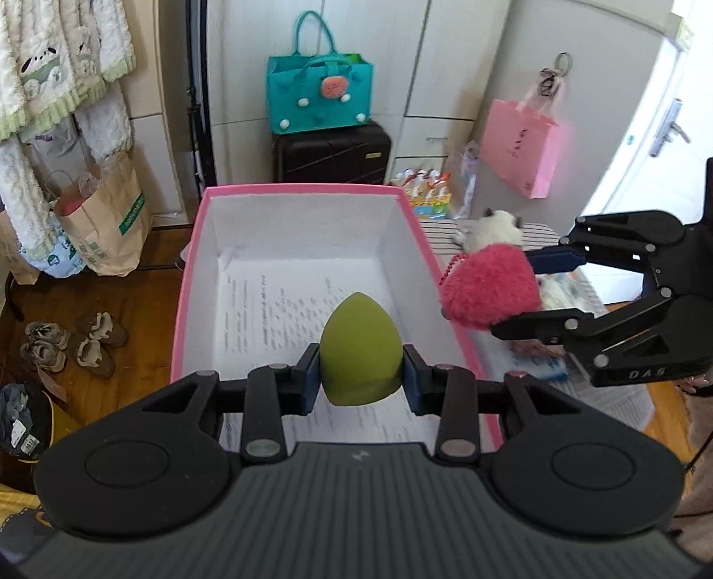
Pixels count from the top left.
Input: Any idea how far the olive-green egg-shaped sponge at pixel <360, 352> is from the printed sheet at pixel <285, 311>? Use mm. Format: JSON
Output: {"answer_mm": 221}
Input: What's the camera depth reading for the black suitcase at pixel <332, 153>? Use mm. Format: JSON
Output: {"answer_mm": 914}
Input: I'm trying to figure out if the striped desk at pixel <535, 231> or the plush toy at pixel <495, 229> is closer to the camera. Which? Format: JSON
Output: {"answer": "plush toy"}
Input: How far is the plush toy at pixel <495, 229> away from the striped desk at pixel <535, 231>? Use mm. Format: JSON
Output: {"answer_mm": 182}
